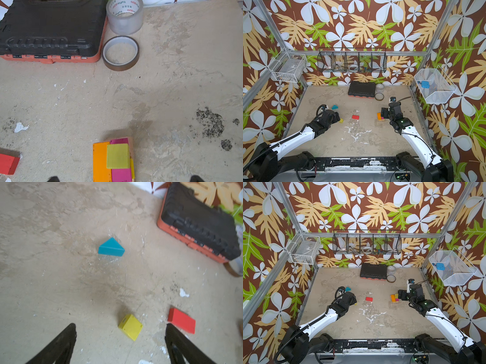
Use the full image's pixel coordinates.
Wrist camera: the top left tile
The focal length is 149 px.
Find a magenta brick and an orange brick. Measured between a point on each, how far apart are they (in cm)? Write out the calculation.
Magenta brick: pixel (122, 175), depth ≈ 22.1 cm
Orange brick: pixel (101, 163), depth ≈ 23.1 cm
Offset in the image plane ≈ 3.4 cm
Depth offset = 23.1 − 22.1 = 1.0 cm
Total distance = √(offset in the image plane² + depth offset²) = √(3.4² + 1.0²) = 3.5 cm
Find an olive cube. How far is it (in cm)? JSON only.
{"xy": [117, 156], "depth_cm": 20.4}
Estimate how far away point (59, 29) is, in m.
0.344
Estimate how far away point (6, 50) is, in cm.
35.0
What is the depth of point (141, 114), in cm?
30.3
